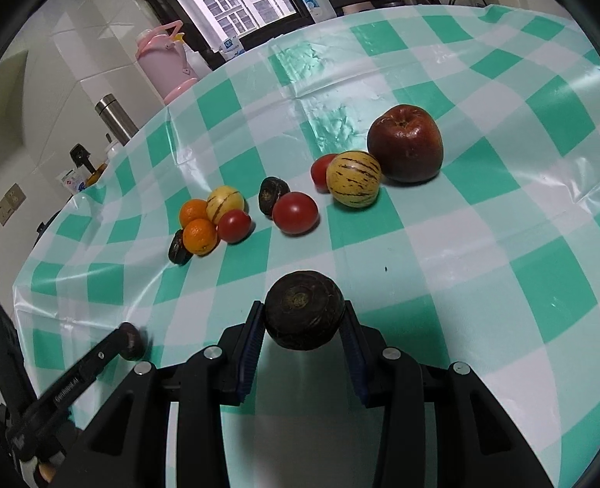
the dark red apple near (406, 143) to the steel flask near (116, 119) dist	672 mm
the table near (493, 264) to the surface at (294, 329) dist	122 mm
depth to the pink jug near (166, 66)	453 mm
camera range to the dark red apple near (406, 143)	151 mm
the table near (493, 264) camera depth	108 mm
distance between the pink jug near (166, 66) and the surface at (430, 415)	827 mm
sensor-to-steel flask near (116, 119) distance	417 mm
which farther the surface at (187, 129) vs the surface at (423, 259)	The surface at (187, 129)
